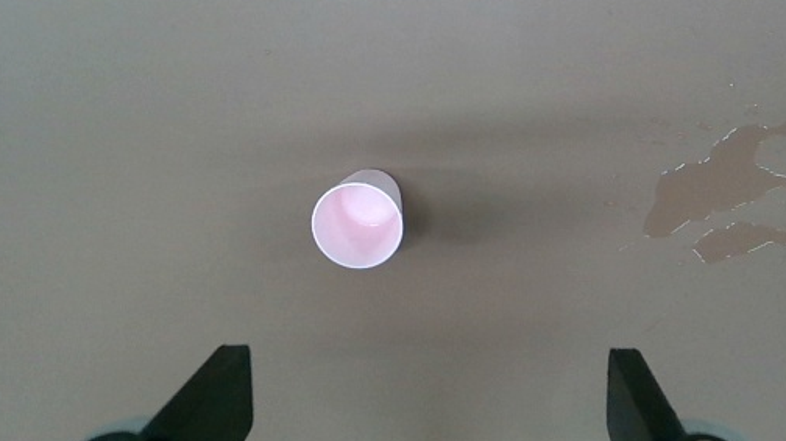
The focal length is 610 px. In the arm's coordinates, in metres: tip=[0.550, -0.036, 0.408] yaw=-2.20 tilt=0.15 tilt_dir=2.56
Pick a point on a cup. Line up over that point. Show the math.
Cup: pixel (357, 220)
Where the gripper would land: (456, 94)
Gap right in the image: about -0.098 m
Gap up in the image: about -0.118 m
Image right, in the arm's axes = (cos(yaw), sin(yaw)) = (cos(-2.20), sin(-2.20)) = (-0.589, -0.808)
Image up, in the arm's axes = (-sin(yaw), cos(yaw)) = (0.808, -0.589)
Move = gap right * image right + gap up * image up = -0.098 * (-0.589, -0.808) + (-0.118) * (0.808, -0.589) = (-0.038, 0.149) m
Target = tip + move = (0.550, -0.036) + (-0.038, 0.149) = (0.512, 0.113) m
Distance to move = sqrt((-0.038)^2 + 0.149^2) = 0.154 m
Lined up already (within 0.02 m)? 0.154 >= 0.02, so no
